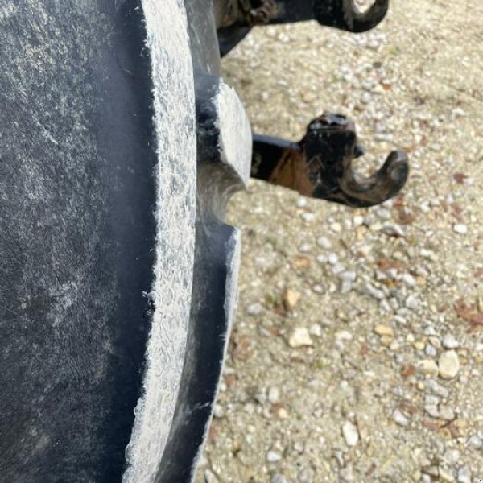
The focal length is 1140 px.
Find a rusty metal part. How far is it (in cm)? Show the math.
Location: (327, 164)
Opposite edges: (253, 150), (406, 180)
Size in the image = sqrt((406 - 253)^2 + (180 - 150)^2) = 156 px
Physical size: about 28.0 cm
Distance from the camera = focal length * physical size / size in the image = 1140 * 28.0 / 156 = 204.6 cm
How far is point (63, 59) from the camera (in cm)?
133.5
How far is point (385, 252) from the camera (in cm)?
241.3
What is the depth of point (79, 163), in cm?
133.8
